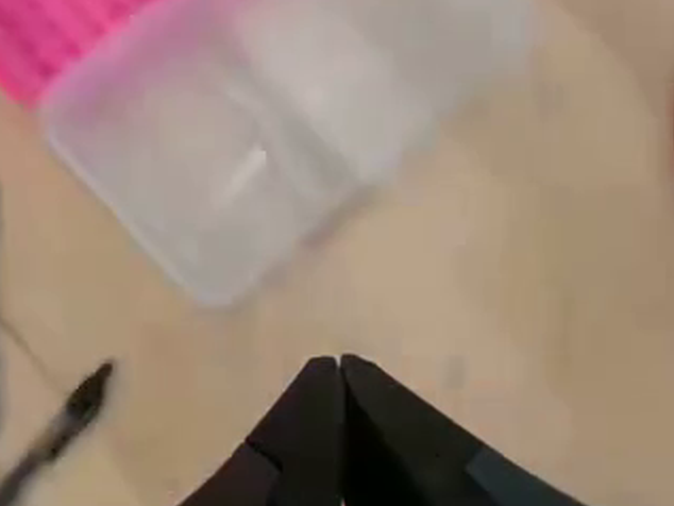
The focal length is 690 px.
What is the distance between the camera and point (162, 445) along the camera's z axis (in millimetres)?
325

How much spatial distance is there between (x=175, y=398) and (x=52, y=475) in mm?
69

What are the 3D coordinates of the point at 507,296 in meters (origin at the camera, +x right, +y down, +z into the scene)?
(0.084, 0.022, 0.355)

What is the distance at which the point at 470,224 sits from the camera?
14.05 inches

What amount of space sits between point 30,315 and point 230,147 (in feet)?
0.422

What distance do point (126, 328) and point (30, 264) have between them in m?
0.057

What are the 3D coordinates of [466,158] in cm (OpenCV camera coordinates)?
(6.5, -4.8, 36.1)

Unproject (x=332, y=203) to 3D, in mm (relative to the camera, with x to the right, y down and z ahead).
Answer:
(-3, -25, 346)

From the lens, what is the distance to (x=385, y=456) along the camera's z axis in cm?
7.5

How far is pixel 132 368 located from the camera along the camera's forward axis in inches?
12.90

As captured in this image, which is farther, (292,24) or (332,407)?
(292,24)

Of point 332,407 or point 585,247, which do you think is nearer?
point 332,407

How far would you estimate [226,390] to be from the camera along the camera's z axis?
0.332 metres

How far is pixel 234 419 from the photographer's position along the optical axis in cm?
33.1

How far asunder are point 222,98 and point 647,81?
223 mm

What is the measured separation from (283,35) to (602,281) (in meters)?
0.204

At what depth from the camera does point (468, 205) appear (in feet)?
1.175

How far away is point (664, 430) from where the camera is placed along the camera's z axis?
14.05 inches

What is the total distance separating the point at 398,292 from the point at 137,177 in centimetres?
14.2

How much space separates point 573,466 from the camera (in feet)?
1.146
